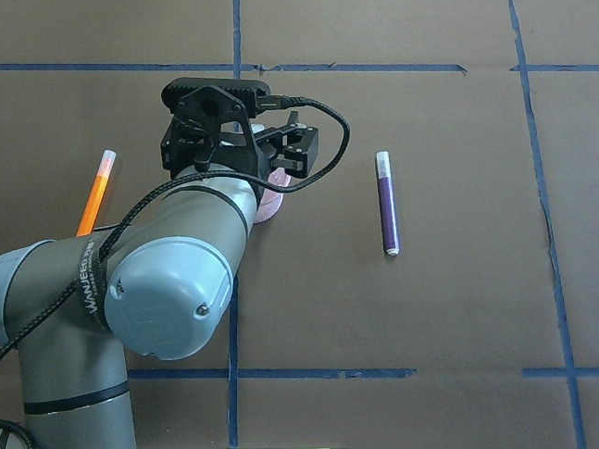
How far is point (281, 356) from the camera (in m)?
0.764
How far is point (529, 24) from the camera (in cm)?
92.6
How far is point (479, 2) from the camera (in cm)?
94.0
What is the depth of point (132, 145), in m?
0.857
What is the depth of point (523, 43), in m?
0.913
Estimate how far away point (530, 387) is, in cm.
75.4
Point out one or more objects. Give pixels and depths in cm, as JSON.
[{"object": "purple highlighter pen", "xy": [383, 159], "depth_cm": 85.2}]
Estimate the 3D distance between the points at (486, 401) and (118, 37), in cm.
66.1
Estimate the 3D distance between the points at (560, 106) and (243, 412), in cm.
57.7
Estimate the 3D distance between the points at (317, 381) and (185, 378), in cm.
15.4
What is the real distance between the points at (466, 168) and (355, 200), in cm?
15.5
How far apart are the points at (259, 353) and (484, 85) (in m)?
0.471
